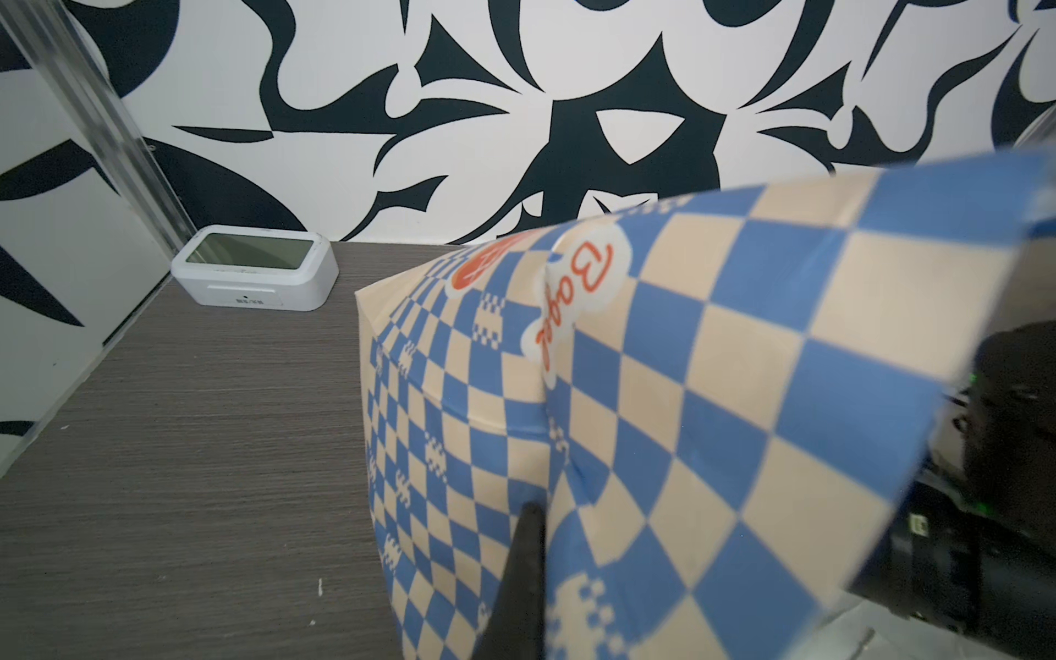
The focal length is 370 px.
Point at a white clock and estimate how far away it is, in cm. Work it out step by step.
Pixel: (236, 267)
Opposite edges: (251, 308), (257, 228)
Size in pixels = √((257 − 251)² + (308 − 228)²) = 80 px
Physical size ≈ 8.5 cm
Distance = focal length × physical size / size in pixels = 370 × 8.5 / 80 = 39.3 cm
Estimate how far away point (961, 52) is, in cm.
46.2
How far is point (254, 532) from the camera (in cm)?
26.4
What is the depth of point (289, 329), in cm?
38.7
